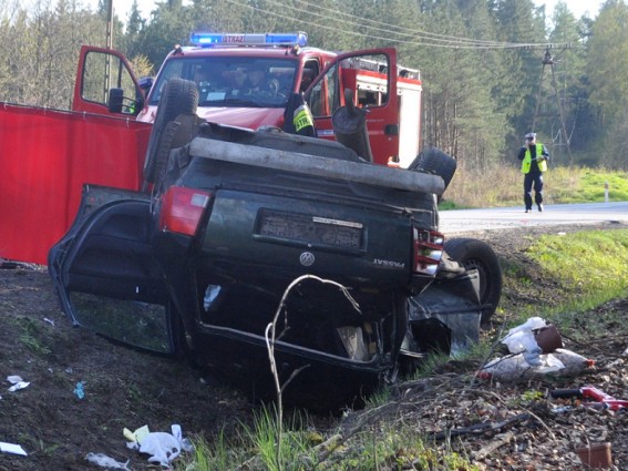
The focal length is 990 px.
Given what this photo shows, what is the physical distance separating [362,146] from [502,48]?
7351 centimetres

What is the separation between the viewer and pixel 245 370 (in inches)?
245

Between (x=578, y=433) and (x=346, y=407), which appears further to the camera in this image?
(x=346, y=407)

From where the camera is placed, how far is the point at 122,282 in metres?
7.09

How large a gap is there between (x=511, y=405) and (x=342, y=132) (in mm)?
3382

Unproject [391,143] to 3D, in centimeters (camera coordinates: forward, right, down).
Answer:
(1032, 81, -96)

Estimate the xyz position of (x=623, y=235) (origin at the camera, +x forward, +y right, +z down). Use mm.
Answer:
(16505, 5184, 0)

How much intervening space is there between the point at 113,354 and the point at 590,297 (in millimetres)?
5911

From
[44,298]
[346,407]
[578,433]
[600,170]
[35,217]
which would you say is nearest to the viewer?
[578,433]

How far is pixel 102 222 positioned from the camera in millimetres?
6992

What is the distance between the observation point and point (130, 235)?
7.04m

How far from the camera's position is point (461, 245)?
8634 mm

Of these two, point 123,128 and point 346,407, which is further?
point 123,128

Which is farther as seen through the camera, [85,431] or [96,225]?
[96,225]

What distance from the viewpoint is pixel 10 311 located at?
6.71m

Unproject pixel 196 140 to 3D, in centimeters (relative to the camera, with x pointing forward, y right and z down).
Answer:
(569, -68, -55)

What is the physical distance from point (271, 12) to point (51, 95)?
895 inches

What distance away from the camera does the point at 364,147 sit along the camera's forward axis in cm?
765

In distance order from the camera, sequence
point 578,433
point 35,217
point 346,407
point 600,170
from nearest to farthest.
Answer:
point 578,433 < point 346,407 < point 35,217 < point 600,170

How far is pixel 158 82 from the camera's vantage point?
10704mm

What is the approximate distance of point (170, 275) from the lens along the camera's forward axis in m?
5.85

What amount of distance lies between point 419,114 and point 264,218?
32.5 feet

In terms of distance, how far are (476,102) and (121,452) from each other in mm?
62972
